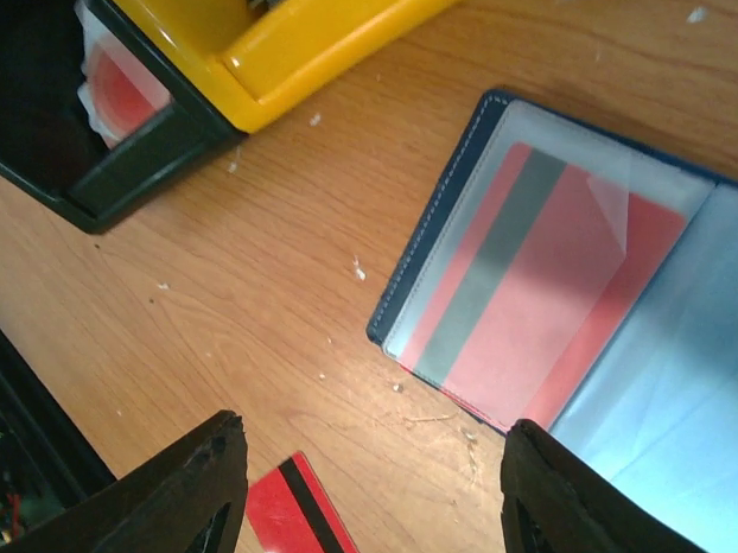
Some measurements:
camera depth of pixel x=154, y=411 (cm) = 27.3
nearer of pixel x=68, y=484 and pixel x=636, y=427 = pixel x=636, y=427
pixel x=498, y=298 vs pixel x=281, y=230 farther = pixel x=281, y=230
pixel x=719, y=523 camera distance (cm) = 12.1
sensor-to-pixel x=692, y=281 distance (cm) = 12.4
dist pixel x=636, y=427 to pixel x=692, y=281 (cm) = 4.4
Euclidean pixel x=154, y=411–pixel x=719, y=523 (cm) = 26.7
